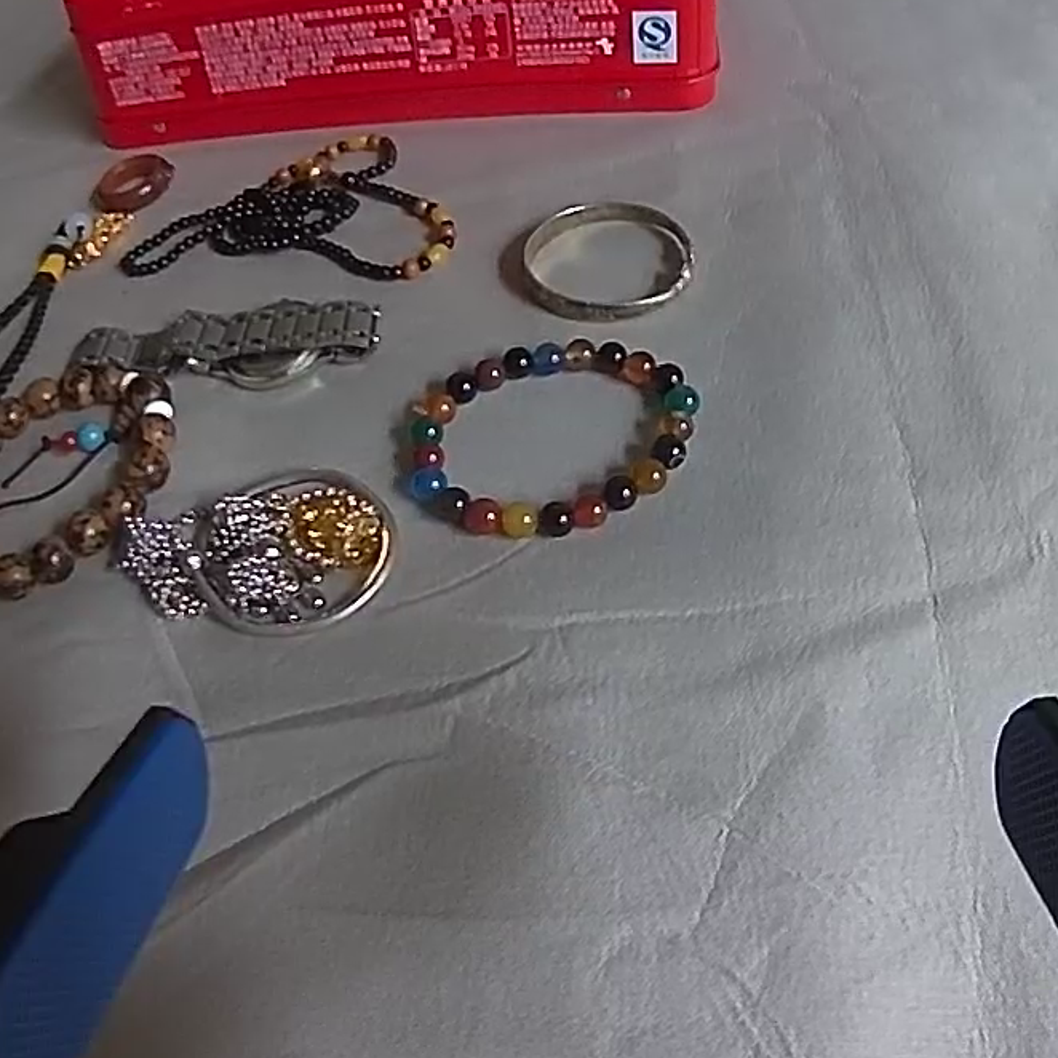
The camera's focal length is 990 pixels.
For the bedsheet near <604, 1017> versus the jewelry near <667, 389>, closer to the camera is the bedsheet.
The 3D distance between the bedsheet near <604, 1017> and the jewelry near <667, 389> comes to 15 centimeters.
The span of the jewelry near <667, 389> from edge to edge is 7 centimeters.
